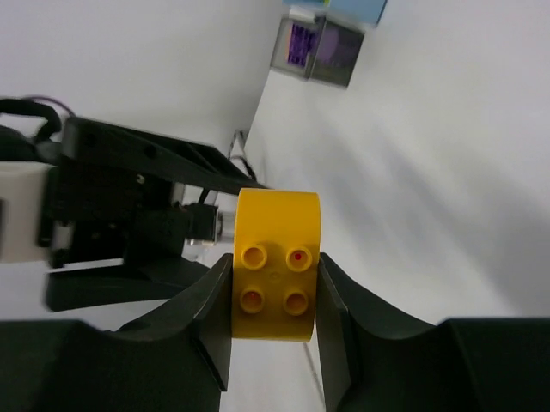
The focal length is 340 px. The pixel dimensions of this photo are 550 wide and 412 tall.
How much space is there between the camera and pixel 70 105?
792 millimetres

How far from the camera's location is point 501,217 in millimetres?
255

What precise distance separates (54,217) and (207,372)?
16.2 centimetres

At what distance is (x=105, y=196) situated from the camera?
21.1 centimetres

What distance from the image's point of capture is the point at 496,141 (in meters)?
0.265

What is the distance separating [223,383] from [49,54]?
863mm

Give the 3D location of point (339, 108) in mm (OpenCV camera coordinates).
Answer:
(83, -144, 478)

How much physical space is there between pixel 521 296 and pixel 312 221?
20.1cm

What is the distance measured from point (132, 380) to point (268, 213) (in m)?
0.084

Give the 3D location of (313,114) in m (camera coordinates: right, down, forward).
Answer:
(0.052, -0.155, 0.547)

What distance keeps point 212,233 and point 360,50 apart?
403 millimetres

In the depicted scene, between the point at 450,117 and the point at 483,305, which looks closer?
the point at 483,305

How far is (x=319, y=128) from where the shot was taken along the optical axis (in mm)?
524

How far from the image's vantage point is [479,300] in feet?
0.869

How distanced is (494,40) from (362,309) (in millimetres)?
297

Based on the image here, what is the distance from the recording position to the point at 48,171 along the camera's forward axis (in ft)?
0.642

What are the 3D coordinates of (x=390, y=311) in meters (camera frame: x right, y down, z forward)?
(0.027, 0.025, 0.083)

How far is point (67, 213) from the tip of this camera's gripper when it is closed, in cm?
13.3

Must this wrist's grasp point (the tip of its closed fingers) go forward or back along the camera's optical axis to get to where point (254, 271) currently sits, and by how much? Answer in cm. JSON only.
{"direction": "back", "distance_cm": 2.3}

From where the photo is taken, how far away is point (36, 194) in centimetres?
19.2

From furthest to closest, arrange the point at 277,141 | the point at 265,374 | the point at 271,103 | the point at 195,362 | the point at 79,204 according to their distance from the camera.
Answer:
the point at 271,103
the point at 277,141
the point at 265,374
the point at 79,204
the point at 195,362

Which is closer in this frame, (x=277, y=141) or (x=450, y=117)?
(x=450, y=117)

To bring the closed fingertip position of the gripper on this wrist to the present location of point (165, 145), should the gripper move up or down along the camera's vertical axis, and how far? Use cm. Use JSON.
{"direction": "up", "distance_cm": 6.5}

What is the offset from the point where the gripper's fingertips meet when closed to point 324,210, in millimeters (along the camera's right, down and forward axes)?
(65, -21, 337)

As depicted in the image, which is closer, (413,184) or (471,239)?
(471,239)

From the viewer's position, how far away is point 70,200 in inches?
7.72

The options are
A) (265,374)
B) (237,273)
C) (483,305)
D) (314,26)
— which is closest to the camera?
(237,273)
